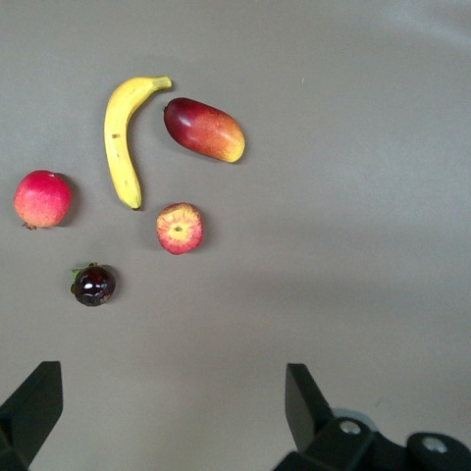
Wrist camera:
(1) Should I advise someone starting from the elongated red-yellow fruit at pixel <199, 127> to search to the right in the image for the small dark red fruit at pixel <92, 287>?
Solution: No.
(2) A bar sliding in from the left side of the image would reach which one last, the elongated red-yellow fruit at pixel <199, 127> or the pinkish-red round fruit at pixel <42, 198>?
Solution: The elongated red-yellow fruit.
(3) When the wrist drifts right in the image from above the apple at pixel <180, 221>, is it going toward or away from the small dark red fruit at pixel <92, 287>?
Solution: Away from.
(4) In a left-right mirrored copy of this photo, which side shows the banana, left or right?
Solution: Right.
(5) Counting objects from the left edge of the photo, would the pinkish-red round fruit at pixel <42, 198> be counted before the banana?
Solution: Yes.
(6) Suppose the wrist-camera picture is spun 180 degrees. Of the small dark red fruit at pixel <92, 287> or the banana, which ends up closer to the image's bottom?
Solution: The banana.
